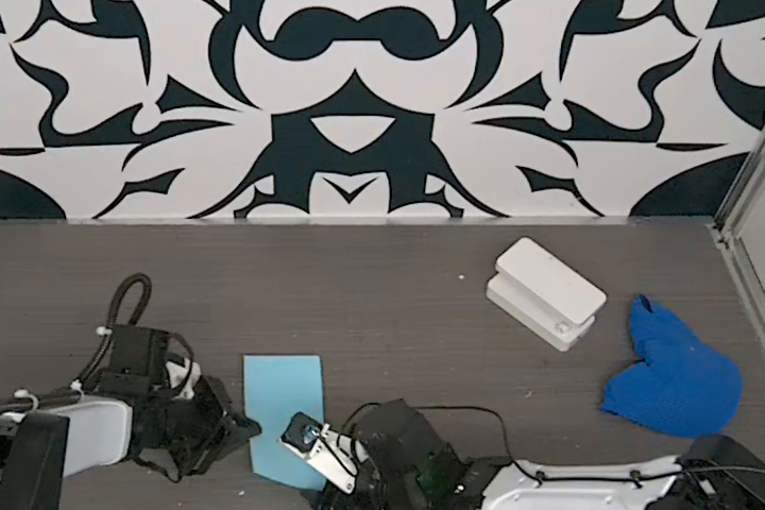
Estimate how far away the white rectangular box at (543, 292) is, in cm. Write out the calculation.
Real size ~ 11.2 cm
Endpoints: (520, 327), (566, 258)
Size in the image = sqrt((566 - 520)**2 + (327 - 258)**2) = 83 px
Focal length ~ 810 px
Depth = focal length * real size / size in the image = 810 * 11.2 / 83 = 109.3 cm
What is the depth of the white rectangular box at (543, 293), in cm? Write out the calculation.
Real size ~ 15.7 cm
Endpoints: (493, 260), (593, 326)
Size in the image = sqrt((593 - 493)**2 + (326 - 260)**2) = 120 px
Depth = focal length * real size / size in the image = 810 * 15.7 / 120 = 106.0 cm
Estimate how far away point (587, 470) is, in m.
0.61
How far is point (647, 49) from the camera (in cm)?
106.9
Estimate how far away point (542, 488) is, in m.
0.62
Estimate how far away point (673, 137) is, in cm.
116.8
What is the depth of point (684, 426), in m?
1.01
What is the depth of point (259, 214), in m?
1.28
